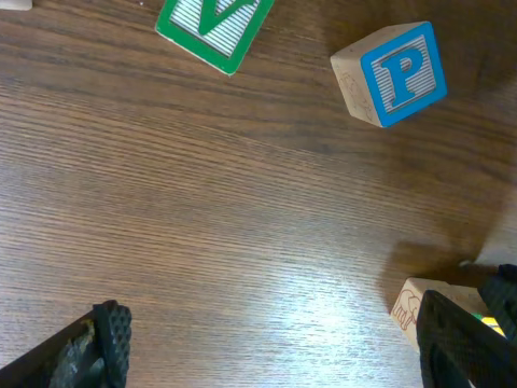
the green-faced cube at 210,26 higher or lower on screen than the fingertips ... higher
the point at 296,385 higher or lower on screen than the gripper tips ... lower
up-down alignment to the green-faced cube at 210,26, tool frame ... up 7.1cm
